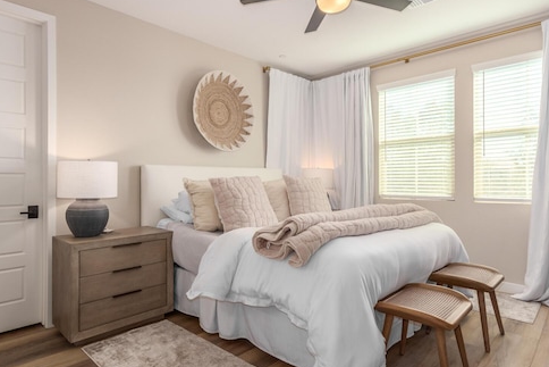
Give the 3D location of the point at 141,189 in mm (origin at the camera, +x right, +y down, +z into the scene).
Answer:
(-1212, 51, 3103)

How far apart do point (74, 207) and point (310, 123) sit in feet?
11.0

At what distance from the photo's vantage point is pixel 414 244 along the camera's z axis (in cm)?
223

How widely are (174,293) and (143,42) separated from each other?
2246mm

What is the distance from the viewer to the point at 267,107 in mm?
4443

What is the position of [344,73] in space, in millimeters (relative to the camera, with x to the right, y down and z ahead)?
(884, -1417, 4579)

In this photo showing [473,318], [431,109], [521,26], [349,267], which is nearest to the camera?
[349,267]

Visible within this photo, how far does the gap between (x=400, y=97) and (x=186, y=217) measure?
2881mm

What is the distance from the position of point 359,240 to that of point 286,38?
8.02ft

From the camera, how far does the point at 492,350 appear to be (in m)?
2.29

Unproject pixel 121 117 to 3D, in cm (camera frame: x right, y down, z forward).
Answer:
(-135, -58, 300)

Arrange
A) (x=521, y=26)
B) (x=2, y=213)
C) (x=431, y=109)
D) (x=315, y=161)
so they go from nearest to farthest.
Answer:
(x=2, y=213) → (x=521, y=26) → (x=431, y=109) → (x=315, y=161)

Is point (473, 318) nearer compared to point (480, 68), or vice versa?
point (473, 318)

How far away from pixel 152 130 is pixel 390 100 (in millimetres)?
2802

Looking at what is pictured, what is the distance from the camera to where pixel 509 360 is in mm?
2183

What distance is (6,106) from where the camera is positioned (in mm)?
2374

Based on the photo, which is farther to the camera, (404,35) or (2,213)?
(404,35)

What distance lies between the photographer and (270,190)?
333 centimetres

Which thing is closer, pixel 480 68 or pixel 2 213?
pixel 2 213

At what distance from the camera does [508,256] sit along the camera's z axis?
11.6ft

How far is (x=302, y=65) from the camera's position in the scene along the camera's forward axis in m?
4.52

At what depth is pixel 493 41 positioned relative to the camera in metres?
3.60

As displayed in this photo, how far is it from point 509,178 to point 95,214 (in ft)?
12.2
